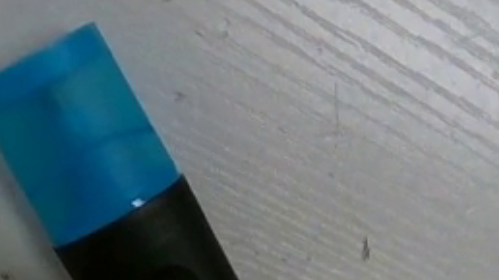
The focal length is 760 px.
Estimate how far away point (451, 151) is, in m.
0.16
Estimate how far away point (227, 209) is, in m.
0.15
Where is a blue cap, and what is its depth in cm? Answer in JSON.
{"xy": [70, 126], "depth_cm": 13.1}
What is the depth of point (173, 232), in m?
0.14
